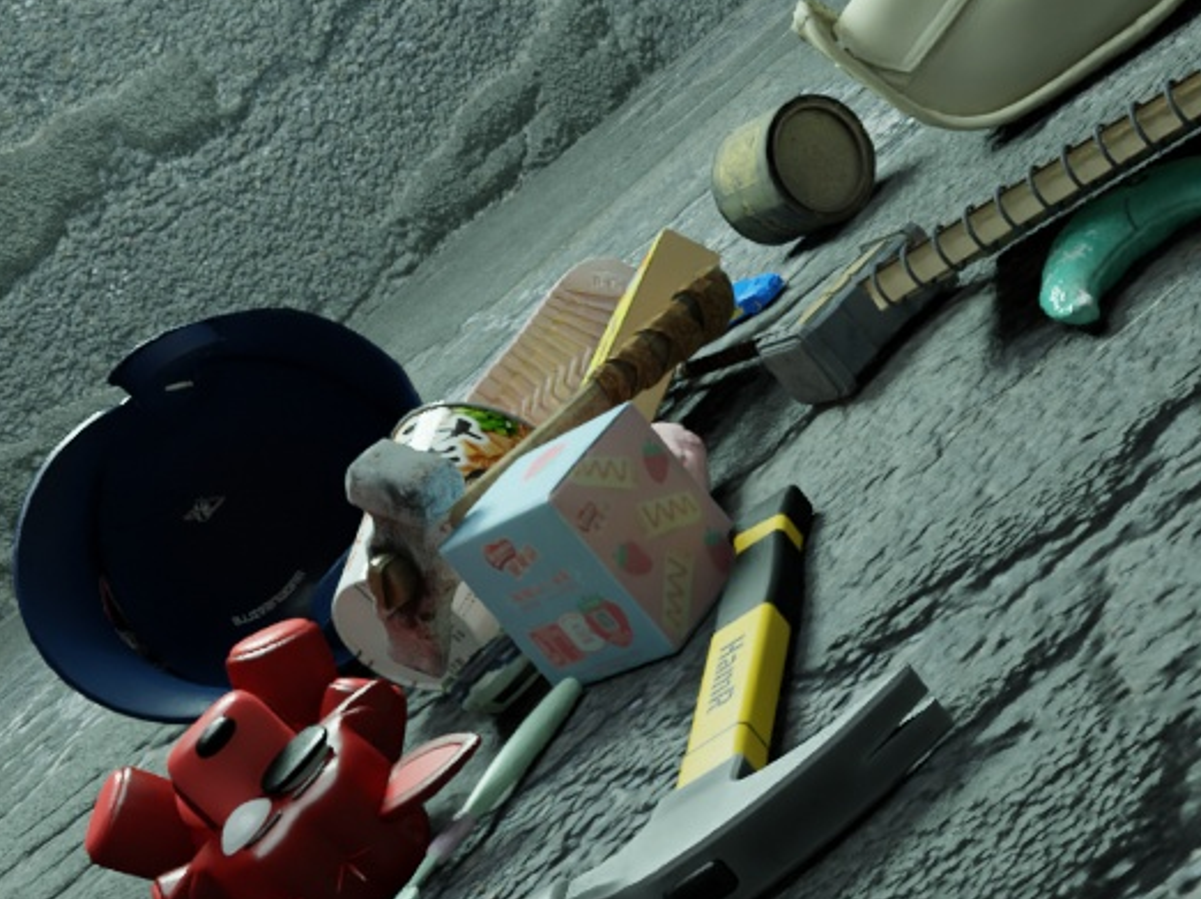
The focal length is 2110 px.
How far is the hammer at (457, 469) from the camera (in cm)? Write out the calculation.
Edges: (719, 266), (399, 674)
Physical span across the view ≈ 27.3 cm
Span in the image = √((719 − 399)² + (674 − 266)²) = 519 px
Distance = focal length × physical span ÷ span in the image = 2110 × 27.3 ÷ 519 = 111.0 cm
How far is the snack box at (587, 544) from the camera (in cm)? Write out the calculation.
Edges: (478, 597), (675, 426)
Physical span across the view ≈ 12.2 cm
Span in the image = √((675 − 478)² + (597 − 426)²) = 261 px
Distance = focal length × physical span ÷ span in the image = 2110 × 12.2 ÷ 261 = 98.6 cm
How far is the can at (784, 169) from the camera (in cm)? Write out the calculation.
Edges: (711, 173), (876, 173)
Physical span across the view ≈ 11.2 cm
Span in the image = 876 − 711 = 165 px
Distance = focal length × physical span ÷ span in the image = 2110 × 11.2 ÷ 165 = 143.2 cm
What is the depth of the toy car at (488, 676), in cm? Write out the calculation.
Edges: (446, 697), (513, 641)
Physical span across the view ≈ 4.4 cm
Span in the image = √((513 − 446)² + (697 − 641)²) = 87 px
Distance = focal length × physical span ÷ span in the image = 2110 × 4.4 ÷ 87 = 106.7 cm
